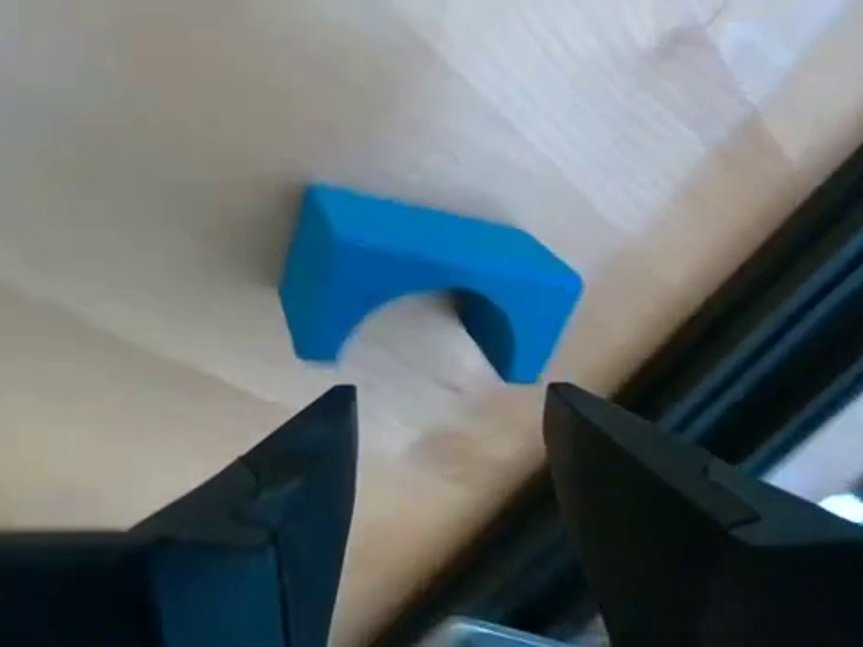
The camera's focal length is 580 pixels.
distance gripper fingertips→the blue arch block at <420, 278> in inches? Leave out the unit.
1

